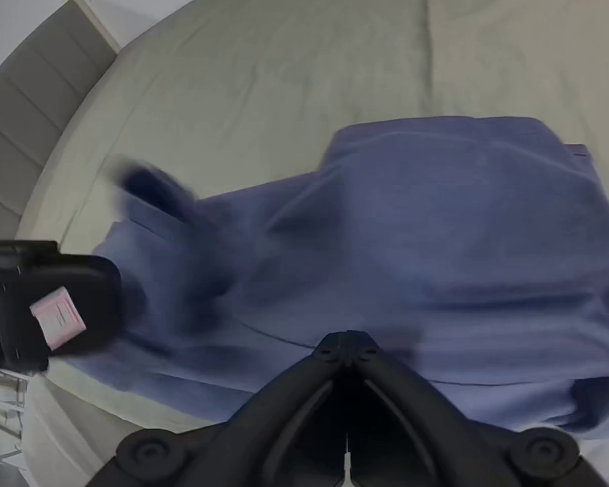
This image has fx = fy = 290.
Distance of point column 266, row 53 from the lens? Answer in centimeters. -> 32.1
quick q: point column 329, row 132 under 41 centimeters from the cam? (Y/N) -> Y
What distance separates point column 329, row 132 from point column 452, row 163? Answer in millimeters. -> 113
